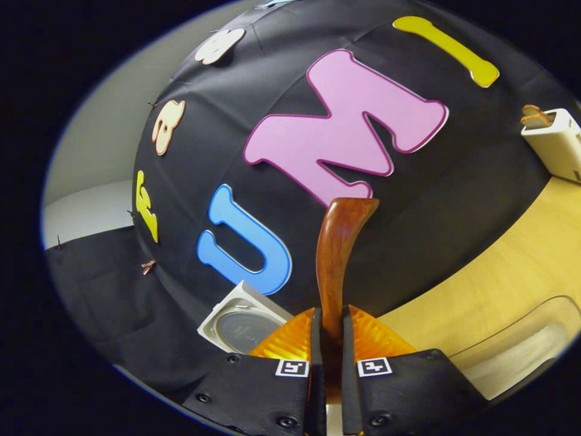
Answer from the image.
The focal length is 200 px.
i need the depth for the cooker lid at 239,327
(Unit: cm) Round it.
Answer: The z-distance from the camera to the cooker lid at 239,327 is 30 cm.
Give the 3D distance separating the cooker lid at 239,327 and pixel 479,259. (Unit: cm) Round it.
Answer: The distance of the cooker lid at 239,327 from pixel 479,259 is about 59 cm.
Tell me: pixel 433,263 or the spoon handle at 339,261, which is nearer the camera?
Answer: Of pixel 433,263 and the spoon handle at 339,261, the camera is closer to the spoon handle at 339,261.
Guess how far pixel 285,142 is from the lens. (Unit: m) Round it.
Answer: Pixel 285,142 is at a depth of 0.39 m.
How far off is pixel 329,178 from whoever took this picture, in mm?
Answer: Pixel 329,178 is at a depth of 376 mm.
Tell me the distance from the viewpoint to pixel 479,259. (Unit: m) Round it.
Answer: Relative to the camera, pixel 479,259 sits at a depth of 0.31 m.
